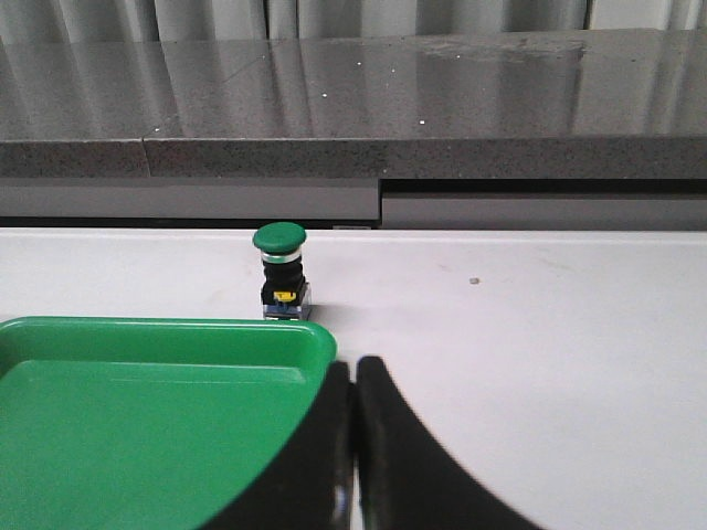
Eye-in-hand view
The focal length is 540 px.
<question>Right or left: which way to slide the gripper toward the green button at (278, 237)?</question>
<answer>Left.</answer>
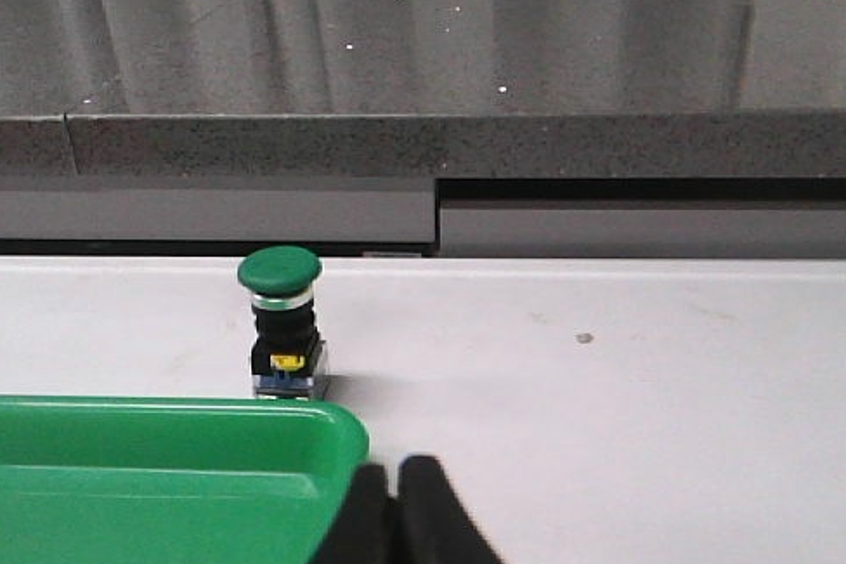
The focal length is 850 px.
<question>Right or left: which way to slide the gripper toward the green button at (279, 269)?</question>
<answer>Left.</answer>
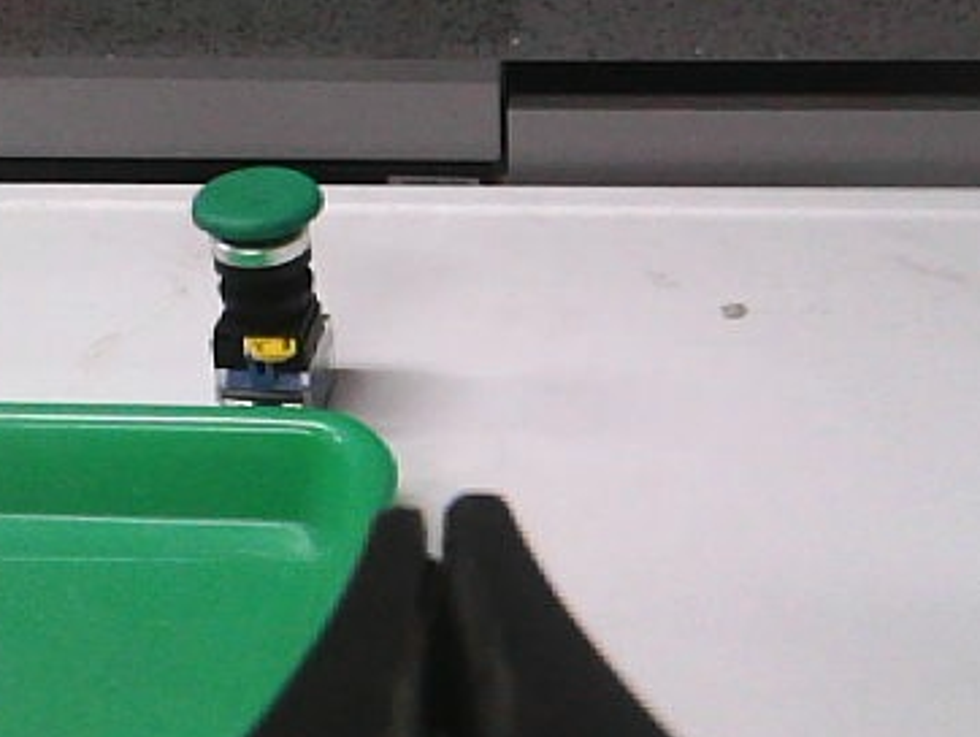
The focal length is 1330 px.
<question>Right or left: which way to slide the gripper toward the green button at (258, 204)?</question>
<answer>Left.</answer>
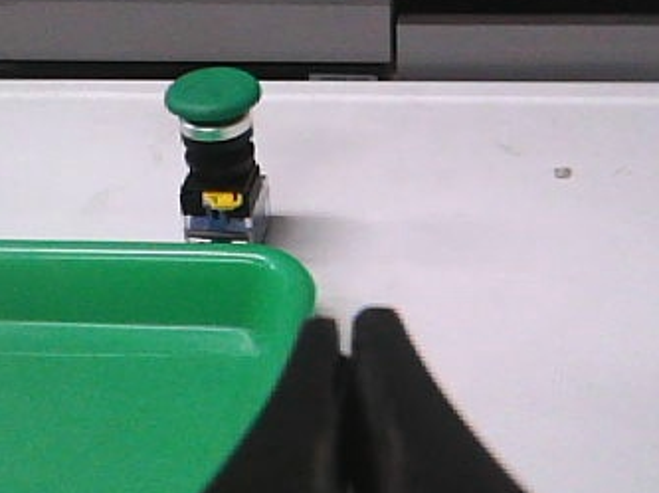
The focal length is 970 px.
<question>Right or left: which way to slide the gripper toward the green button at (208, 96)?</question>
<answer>Left.</answer>
